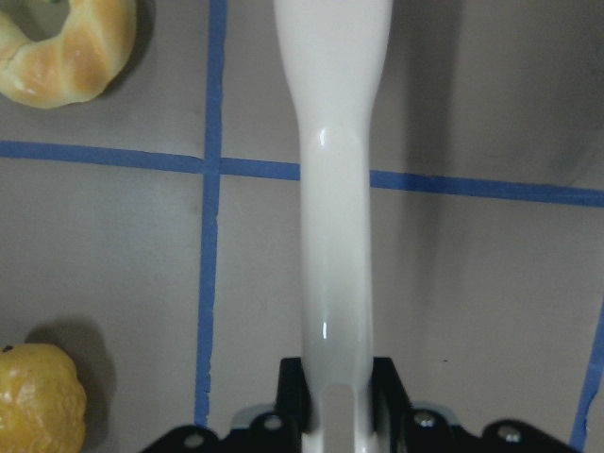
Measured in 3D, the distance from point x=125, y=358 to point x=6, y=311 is 8.3 centimeters.
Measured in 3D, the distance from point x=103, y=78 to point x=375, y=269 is 18.5 centimeters.
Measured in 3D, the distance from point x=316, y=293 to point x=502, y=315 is 17.3 centimeters.
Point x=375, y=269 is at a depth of 26.3 centimeters.
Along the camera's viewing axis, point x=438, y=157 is 24.9 centimeters out.
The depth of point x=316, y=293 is 14.1 centimeters.
